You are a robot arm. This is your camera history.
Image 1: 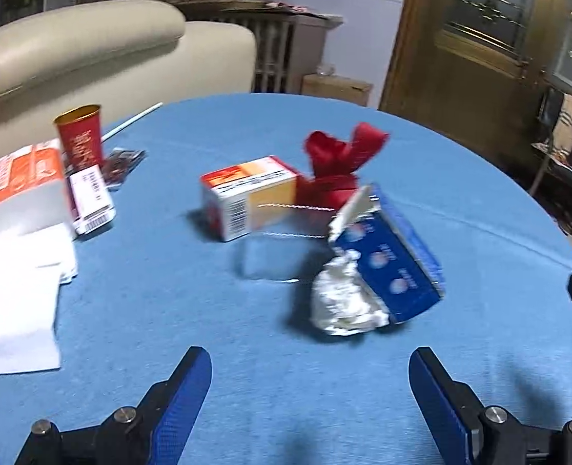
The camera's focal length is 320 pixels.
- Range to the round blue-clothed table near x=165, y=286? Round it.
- About 9 inches
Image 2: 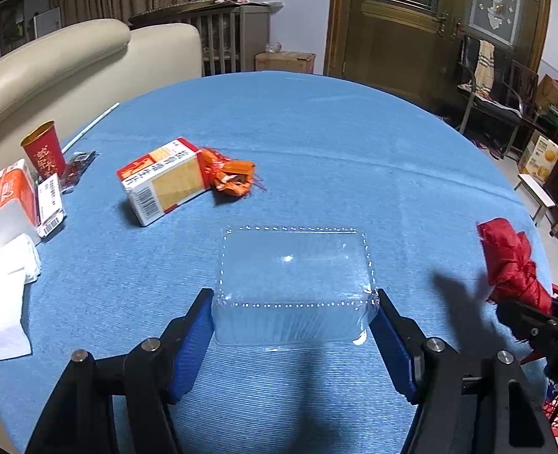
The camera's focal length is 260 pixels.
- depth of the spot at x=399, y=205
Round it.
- About 10 inches
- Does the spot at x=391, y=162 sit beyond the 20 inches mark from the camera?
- No
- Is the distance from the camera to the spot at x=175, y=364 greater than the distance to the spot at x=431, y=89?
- No
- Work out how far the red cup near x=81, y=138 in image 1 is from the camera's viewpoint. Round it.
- About 13 inches
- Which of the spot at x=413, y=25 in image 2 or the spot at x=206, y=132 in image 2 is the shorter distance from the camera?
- The spot at x=206, y=132 in image 2
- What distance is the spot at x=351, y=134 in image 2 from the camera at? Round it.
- About 14 inches
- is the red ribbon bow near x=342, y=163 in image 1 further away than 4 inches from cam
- Yes
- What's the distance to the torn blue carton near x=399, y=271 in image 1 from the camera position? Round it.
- About 8 inches
